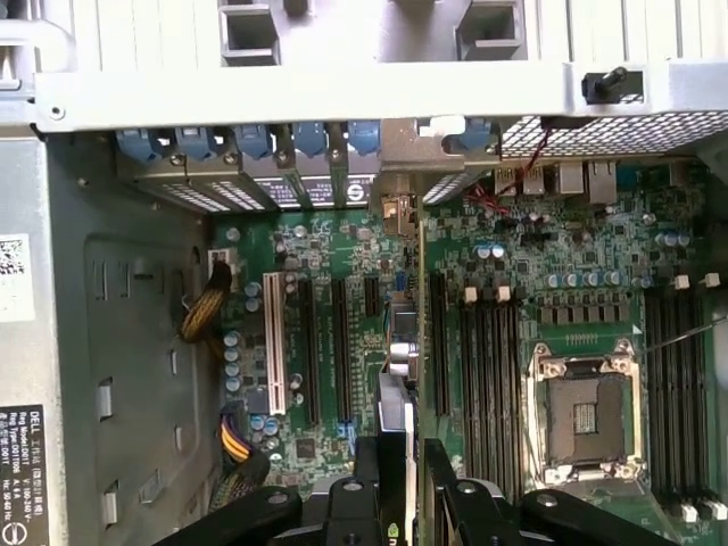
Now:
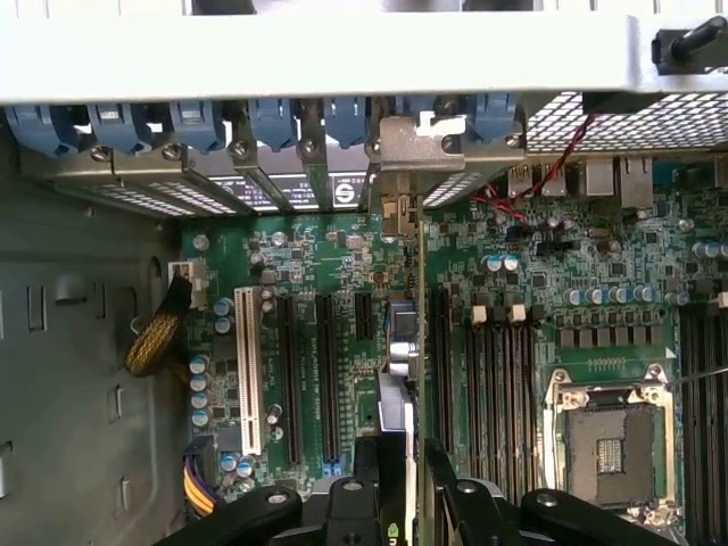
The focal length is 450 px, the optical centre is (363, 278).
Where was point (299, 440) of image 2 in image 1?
[317, 404]
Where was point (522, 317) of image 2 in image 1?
[507, 297]
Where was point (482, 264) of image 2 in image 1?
[474, 252]
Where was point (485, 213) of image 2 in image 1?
[475, 209]
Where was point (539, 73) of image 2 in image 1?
[502, 103]
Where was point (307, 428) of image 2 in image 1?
[324, 394]
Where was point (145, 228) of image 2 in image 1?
[189, 221]
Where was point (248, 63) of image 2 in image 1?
[301, 98]
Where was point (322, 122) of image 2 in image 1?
[345, 135]
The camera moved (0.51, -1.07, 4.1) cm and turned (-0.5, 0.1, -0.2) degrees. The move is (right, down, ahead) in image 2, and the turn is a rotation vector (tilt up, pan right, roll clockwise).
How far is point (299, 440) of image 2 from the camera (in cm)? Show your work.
In image 1: (317, 404)
Lens distortion: small
Corrected for the turn = (317, 404) rotated by (0.5, -0.1, 0.2) degrees = (316, 400)
Parallax in y = 400 - 440 = -40 px
Pixels from centre = 400 - 278 = 122 px
Depth = (focal length * move down - pixels from centre * move ahead) / parallax = (450 * (-1.07) - 122 * 4.1) / (-40) = (-481.5 - 500.2) / (-40) = -981.7 / (-40) = 24.5 cm
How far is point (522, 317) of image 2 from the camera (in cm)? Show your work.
In image 1: (507, 297)
Lens distortion: small
Corrected for the turn = (507, 297) rotated by (0.5, -0.1, 0.2) degrees = (506, 294)
Parallax in y = 294 - 317 = -23 px
Pixels from centre = 294 - 278 = 16 px
Depth = (focal length * move down - pixels from centre * move ahead) / parallax = (450 * (-1.07) - 16 * 4.1) / (-23) = (-481.5 - 65.6) / (-23) = -547.1 / (-23) = 23.8 cm
